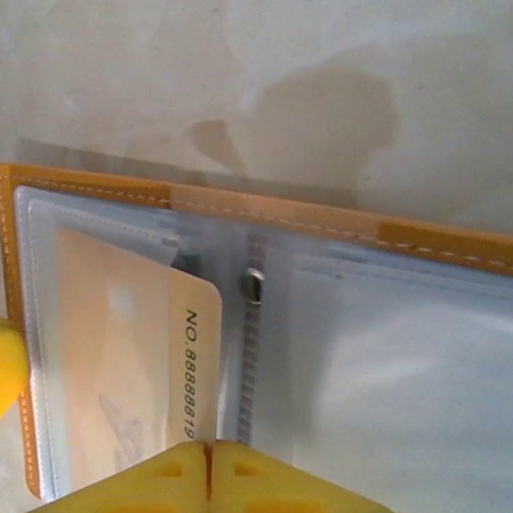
### So if I just push forward from here, do I pass within 10 millimeters of the sleeve at pixel (111, 350)?
A. No B. Yes
A

### What's the remaining forward stroke to the sleeve at pixel (111, 350)?
A. 46 millimeters B. 32 millimeters C. 65 millimeters
B

